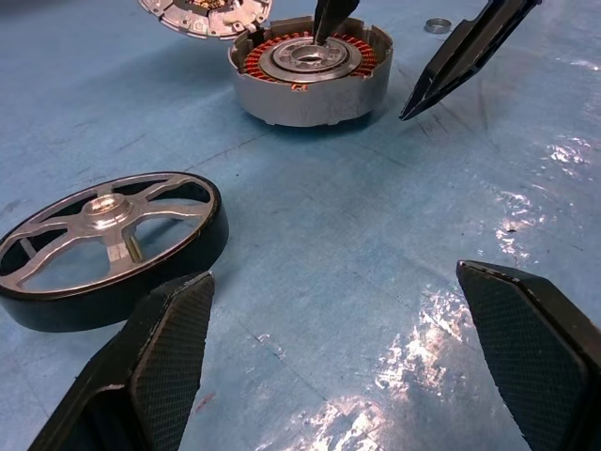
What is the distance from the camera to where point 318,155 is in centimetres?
20.4

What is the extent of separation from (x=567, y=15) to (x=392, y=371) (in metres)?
0.349

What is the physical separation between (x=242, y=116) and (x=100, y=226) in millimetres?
125

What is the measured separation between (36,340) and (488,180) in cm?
21.6

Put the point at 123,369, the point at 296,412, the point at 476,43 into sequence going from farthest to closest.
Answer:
the point at 476,43 > the point at 296,412 > the point at 123,369

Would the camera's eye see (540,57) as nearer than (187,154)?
No

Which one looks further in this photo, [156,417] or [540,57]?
[540,57]

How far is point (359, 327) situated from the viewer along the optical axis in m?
0.139

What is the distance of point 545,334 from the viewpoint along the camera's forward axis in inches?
2.64

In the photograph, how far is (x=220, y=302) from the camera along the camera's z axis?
0.149m

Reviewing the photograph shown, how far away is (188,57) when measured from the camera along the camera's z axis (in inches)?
11.34

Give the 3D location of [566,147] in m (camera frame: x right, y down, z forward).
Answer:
(0.146, -0.044, 0.201)

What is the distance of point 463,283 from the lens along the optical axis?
0.103m

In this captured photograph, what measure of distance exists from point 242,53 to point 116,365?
8.43 inches

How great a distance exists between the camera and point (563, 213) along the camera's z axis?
172mm

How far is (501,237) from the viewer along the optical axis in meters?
0.164

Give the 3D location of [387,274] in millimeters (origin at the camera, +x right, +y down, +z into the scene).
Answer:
(35, 19, 153)

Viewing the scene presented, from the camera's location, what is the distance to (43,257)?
0.130 metres

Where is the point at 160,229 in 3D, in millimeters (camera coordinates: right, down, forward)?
(-69, 1, 178)

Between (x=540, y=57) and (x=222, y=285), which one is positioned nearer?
(x=222, y=285)

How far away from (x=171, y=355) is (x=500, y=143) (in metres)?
0.203

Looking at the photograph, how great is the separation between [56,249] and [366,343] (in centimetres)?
11.8

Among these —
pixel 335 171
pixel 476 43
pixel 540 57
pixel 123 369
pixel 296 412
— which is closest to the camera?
pixel 123 369
